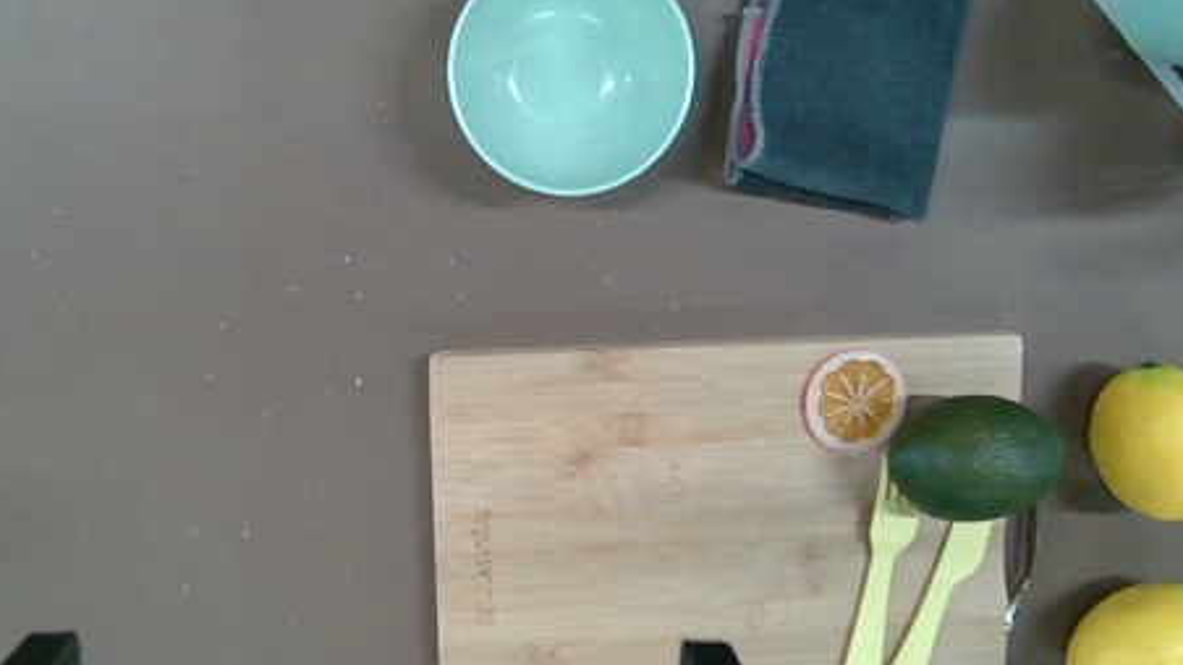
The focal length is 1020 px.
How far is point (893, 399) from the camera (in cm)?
55.3
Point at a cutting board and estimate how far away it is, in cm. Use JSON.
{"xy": [639, 501], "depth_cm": 56.0}
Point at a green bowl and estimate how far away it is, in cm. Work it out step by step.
Position in the image: (569, 43)
Edge pixels: (448, 69), (694, 69)
Size in pixels = 694 − 448 = 246 px
Physical size ≈ 11.9 cm
Depth = focal length × physical size / size in pixels = 1020 × 11.9 / 246 = 49.3 cm
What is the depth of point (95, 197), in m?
0.54
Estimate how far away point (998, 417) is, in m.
0.51
